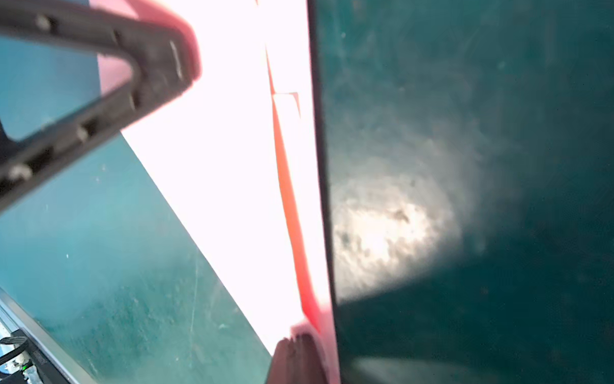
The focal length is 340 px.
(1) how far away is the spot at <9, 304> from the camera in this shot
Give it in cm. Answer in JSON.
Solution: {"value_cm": 40.4}
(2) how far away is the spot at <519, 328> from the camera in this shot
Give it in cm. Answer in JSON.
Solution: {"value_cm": 6.5}
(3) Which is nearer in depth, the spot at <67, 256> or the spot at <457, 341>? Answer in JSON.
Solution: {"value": "spot at <457, 341>"}
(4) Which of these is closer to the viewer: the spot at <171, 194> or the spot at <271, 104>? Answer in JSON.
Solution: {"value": "spot at <271, 104>"}
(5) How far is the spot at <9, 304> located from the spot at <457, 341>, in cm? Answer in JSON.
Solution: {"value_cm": 51.9}
